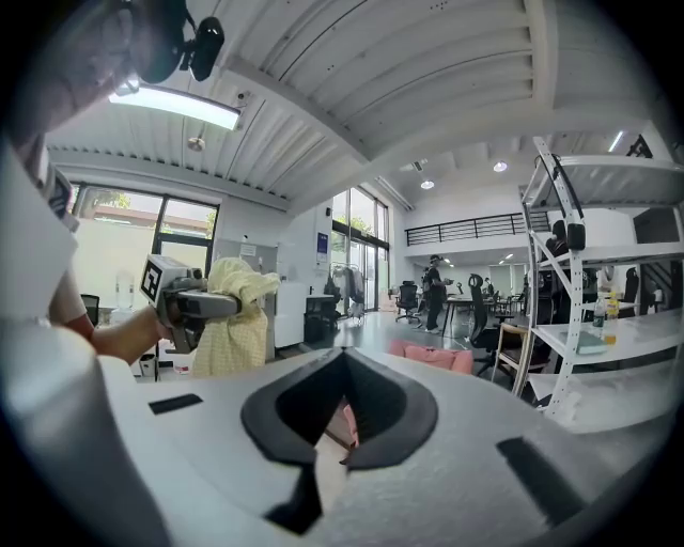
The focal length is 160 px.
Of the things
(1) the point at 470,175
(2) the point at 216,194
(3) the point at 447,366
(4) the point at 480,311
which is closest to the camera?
(3) the point at 447,366

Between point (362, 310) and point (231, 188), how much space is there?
396.8 cm

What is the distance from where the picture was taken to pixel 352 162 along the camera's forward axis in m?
1.846

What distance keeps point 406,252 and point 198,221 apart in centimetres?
756.9

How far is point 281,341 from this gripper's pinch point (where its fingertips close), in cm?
274.8

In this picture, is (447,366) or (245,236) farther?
(245,236)

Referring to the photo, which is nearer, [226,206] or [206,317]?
[206,317]

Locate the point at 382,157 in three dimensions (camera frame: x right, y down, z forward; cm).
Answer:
(42.8, -125.2, 157.2)

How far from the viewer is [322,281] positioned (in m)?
3.719

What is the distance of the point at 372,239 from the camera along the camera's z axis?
19.258 feet

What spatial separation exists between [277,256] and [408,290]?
147.48 inches

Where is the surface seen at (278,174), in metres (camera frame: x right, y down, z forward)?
(-1.006, -1.459, 2.180)

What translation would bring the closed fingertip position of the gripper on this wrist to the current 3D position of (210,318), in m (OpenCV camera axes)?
(-0.171, 0.013, 0.067)

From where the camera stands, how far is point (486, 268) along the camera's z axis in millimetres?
6010

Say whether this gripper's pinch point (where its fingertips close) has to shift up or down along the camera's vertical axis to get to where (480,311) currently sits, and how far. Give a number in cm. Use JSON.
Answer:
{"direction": "down", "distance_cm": 41.6}

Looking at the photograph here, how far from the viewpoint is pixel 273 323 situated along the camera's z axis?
7.738 feet

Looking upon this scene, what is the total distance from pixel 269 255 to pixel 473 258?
7868 millimetres

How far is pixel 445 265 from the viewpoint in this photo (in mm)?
7451

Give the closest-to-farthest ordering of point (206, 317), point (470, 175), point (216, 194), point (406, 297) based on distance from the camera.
point (206, 317) < point (216, 194) < point (406, 297) < point (470, 175)

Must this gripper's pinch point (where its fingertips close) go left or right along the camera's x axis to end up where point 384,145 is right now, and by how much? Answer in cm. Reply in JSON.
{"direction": "right", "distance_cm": 46.5}

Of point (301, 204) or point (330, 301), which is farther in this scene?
point (330, 301)

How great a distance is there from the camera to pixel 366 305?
552.7cm

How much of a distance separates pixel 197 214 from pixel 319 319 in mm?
2846

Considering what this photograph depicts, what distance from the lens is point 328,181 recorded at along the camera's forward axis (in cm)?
216.1

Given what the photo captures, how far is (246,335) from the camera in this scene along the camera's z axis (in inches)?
7.79

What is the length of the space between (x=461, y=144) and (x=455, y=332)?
3406mm

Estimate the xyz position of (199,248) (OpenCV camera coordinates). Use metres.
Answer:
(-2.416, -0.351, 2.161)
